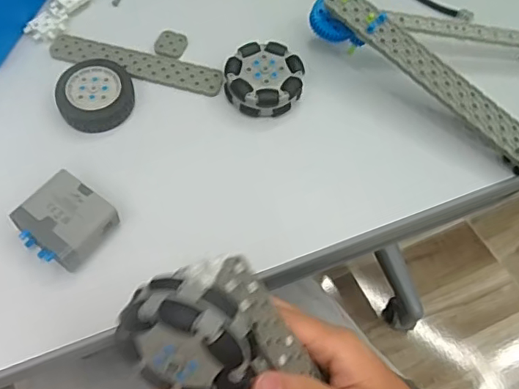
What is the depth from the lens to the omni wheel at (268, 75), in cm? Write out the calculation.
Edges: (223, 74), (304, 74)
Actual span parallel to the image plane ≈ 6.5 cm
Span in pixels = 304 − 223 = 81 px
Focal length ≈ 520 px
Distance from the camera = focal length × actual span / span in pixels = 520 × 6.5 / 81 = 41.7 cm
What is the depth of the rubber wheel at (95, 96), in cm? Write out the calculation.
Edges: (54, 96), (135, 96)
Actual span parallel to the image plane ≈ 6.4 cm
Span in pixels = 135 − 54 = 81 px
Distance from the camera = focal length × actual span / span in pixels = 520 × 6.4 / 81 = 41.1 cm
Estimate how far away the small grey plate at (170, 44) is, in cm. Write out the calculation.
Edges: (155, 40), (186, 48)
Actual span parallel to the image plane ≈ 2.8 cm
Span in pixels = √((186 − 155)² + (48 − 40)²) = 32 px
Distance from the camera = focal length × actual span / span in pixels = 520 × 2.8 / 32 = 45.5 cm
